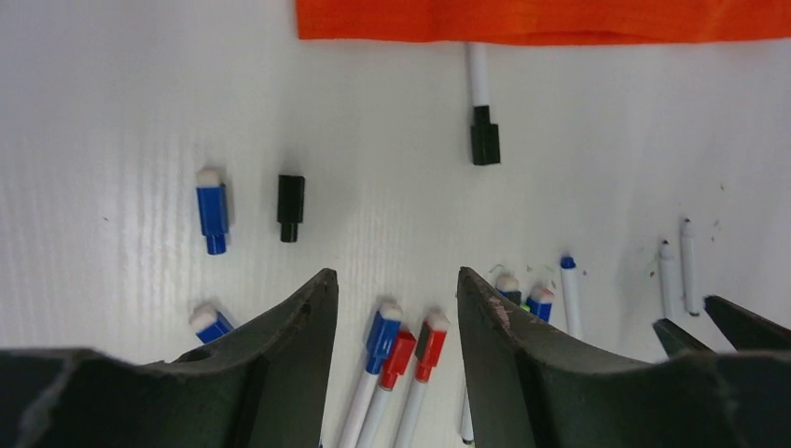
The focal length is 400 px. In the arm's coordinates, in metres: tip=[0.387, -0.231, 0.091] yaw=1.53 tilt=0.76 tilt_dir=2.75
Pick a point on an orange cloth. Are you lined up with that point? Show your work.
Orange cloth: at (520, 22)
Going straight down, the gripper lands at: (353, 234)
Offset right in the picture ~ 0.088 m
Offset up in the picture ~ 0.113 m
Picture right, in the arm's axes = (cos(yaw), sin(yaw)) = (cos(1.53), sin(1.53)) = (0.041, 0.999)
Picture up, in the arm's axes = (-sin(yaw), cos(yaw)) = (-0.999, 0.041)
Move = offset right * picture right + offset up * picture up = 0.088 * (0.041, 0.999) + 0.113 * (-0.999, 0.041) = (-0.109, 0.093) m
Target = tip + move = (0.387, -0.231) + (-0.109, 0.093) = (0.278, -0.138) m
Length of the move = sqrt((-0.109)**2 + 0.093**2) = 0.143 m
Lined up (within 0.02 m)? 0.143 >= 0.02, so no
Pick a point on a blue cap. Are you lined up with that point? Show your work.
Blue cap: at (382, 335)
Going straight down, the gripper lands at: (353, 234)
Offset right in the picture ~ 0.013 m
Offset up in the picture ~ -0.058 m
Picture right, in the arm's axes = (cos(yaw), sin(yaw)) = (cos(1.53), sin(1.53)) = (0.041, 0.999)
Picture up, in the arm's axes = (-sin(yaw), cos(yaw)) = (-0.999, 0.041)
Move = offset right * picture right + offset up * picture up = 0.013 * (0.041, 0.999) + (-0.058) * (-0.999, 0.041) = (0.058, 0.011) m
Target = tip + move = (0.387, -0.231) + (0.058, 0.011) = (0.445, -0.220) m
Length of the move = sqrt(0.058**2 + 0.011**2) = 0.059 m
Lined up (within 0.02 m)? 0.059 >= 0.02, so no
